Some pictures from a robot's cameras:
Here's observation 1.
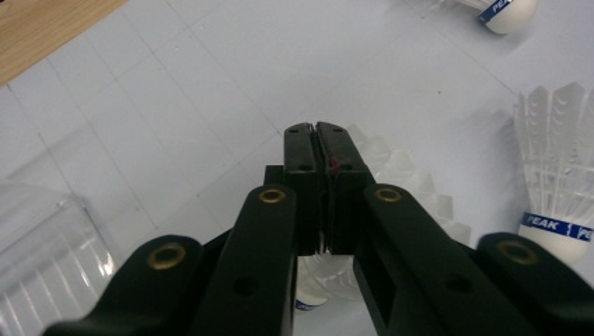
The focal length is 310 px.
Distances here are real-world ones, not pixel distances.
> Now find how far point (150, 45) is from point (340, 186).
18.9 centimeters
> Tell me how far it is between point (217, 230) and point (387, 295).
12.1 centimeters
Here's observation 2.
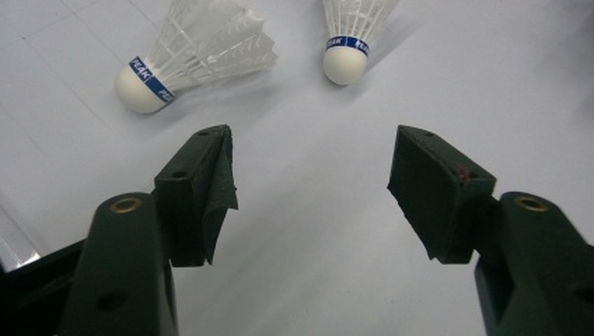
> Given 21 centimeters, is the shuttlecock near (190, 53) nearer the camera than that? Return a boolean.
true
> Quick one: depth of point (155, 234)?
6.5 centimeters
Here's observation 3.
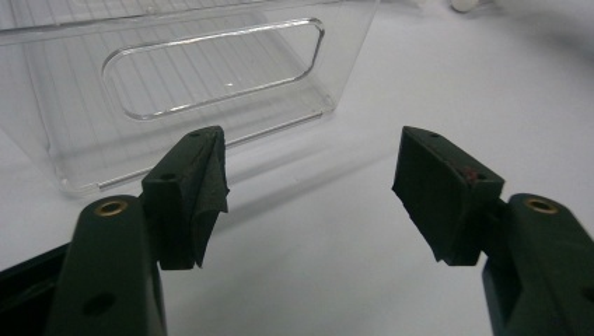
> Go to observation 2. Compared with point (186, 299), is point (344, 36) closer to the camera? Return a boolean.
false
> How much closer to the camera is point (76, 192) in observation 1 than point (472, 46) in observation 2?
3.8 centimeters
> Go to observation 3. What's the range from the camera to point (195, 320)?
11.8 centimeters
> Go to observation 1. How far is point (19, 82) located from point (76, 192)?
9.6 centimeters
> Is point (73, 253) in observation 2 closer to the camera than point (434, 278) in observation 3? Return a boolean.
true
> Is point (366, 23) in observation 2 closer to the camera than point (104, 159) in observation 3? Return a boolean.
false
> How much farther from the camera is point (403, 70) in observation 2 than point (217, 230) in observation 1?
3.3 centimeters
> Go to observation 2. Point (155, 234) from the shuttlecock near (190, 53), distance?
10.9 centimeters
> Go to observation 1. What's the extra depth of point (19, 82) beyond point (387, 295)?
13.8 centimeters
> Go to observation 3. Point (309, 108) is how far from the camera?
19.3 centimeters
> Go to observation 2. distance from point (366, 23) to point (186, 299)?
17.4 centimeters
